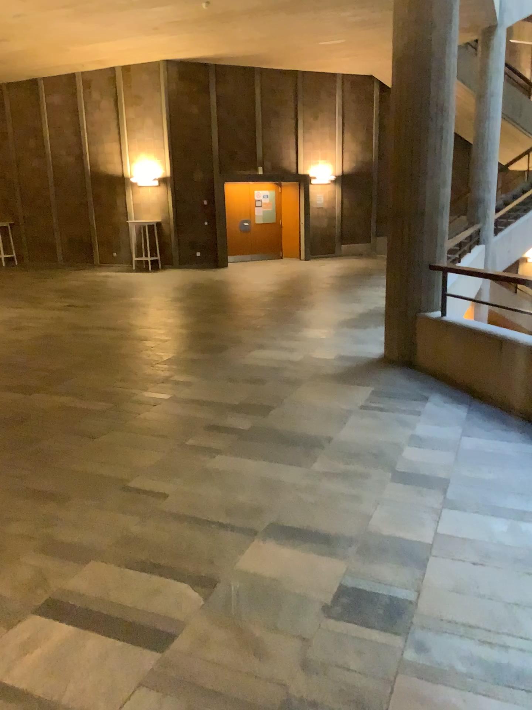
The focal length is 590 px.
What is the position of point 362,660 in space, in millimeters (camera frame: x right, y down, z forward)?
(329, 1047, 1972)

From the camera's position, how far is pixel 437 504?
296 centimetres

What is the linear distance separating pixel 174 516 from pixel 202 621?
804 mm

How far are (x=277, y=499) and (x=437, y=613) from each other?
1.07 metres

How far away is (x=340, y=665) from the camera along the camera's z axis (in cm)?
195

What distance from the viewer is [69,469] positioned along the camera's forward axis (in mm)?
3469

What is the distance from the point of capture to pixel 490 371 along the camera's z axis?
4.41 m

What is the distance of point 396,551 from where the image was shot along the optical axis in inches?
101

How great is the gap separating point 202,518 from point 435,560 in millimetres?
1105

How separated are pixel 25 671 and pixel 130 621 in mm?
380

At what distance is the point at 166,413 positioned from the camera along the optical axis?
4379mm

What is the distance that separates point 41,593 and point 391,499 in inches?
66.8

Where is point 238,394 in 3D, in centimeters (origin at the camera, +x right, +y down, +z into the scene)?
(-21, 38, 475)

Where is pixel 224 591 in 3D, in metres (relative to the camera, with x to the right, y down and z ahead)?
(-0.16, 0.97, 2.35)

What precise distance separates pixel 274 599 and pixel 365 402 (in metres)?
2.40

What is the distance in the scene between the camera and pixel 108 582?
2414mm

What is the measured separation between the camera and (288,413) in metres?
4.31

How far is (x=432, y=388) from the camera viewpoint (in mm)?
4820
